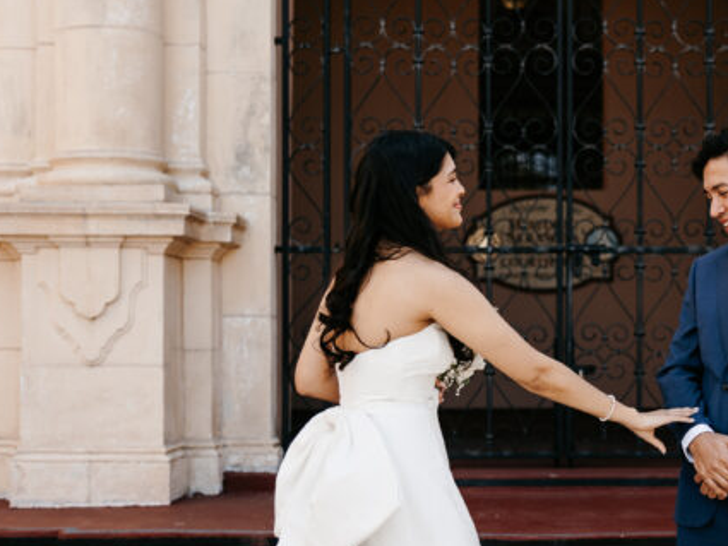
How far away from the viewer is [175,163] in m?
7.83

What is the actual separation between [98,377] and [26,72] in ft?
6.01

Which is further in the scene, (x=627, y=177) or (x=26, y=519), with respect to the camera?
(x=627, y=177)

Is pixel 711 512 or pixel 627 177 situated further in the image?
pixel 627 177

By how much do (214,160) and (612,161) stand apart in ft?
17.4

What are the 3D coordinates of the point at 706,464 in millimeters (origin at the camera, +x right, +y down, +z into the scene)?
(927, 519, 3642)

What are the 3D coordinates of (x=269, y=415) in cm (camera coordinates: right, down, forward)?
(-52, 81, 788)

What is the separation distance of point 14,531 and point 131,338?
4.08 feet

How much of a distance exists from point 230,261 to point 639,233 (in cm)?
236

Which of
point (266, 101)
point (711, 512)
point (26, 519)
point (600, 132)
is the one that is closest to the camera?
point (711, 512)

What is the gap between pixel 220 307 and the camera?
783cm

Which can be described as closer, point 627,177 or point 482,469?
point 482,469

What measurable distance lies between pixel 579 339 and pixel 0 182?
592cm

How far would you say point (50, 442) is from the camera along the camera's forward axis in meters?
7.10

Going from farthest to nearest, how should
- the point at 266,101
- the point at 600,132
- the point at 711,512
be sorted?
1. the point at 600,132
2. the point at 266,101
3. the point at 711,512

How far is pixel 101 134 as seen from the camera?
24.4ft

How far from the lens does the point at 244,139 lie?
7.94m

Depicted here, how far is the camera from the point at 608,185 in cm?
1308

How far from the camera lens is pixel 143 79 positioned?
297 inches

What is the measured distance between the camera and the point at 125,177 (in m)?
7.33

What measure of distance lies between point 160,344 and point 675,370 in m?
3.64

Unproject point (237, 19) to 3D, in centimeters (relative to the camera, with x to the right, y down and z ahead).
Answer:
(-69, -141, 800)

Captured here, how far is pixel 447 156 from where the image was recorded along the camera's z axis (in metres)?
3.73
